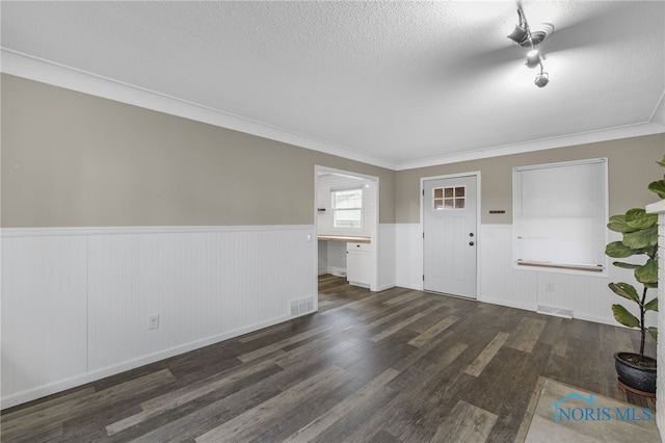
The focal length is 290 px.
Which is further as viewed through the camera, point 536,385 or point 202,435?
point 536,385

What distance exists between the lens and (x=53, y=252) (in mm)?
2277

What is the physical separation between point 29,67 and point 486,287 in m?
5.87

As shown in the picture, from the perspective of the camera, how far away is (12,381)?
2.11 m

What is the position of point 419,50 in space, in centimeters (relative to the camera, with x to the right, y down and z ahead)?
(61, -119, 204)

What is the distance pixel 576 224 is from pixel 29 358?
6035 millimetres

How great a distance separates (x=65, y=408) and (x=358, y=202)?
556 cm

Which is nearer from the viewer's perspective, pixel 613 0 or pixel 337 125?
pixel 613 0

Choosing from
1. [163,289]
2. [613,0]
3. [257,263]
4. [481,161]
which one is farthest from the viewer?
[481,161]

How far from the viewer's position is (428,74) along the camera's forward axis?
7.80 feet

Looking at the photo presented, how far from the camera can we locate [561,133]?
394 cm

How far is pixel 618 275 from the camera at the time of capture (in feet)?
12.2

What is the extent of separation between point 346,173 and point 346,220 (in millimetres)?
2272

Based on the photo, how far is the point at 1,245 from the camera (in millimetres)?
2084

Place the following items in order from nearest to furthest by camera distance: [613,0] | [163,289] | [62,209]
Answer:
[613,0] → [62,209] → [163,289]

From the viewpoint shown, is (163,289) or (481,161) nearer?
(163,289)

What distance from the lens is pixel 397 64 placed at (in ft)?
7.32

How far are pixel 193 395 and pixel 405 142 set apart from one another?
397 centimetres

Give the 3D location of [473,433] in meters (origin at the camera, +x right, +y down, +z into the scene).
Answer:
(0.89, 1.34, 1.86)

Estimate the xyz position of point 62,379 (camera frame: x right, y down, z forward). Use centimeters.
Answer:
(-212, 124, 230)

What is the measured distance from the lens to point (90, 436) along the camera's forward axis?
183 cm

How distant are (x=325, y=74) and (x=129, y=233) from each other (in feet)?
7.24

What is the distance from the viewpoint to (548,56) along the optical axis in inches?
83.7
